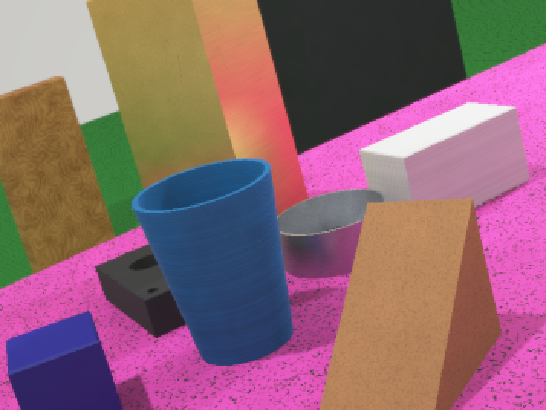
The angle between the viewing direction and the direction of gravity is 72°.
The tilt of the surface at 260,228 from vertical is 7°.
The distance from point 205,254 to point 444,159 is 7.7 inches.
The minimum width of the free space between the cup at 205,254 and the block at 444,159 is 4.2 inches.
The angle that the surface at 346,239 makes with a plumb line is 0°.
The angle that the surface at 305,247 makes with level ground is 90°.
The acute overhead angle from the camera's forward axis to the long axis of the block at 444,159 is 63°.
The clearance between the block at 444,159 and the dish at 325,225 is 0.2 inches.
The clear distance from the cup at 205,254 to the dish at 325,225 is 1.7 inches.
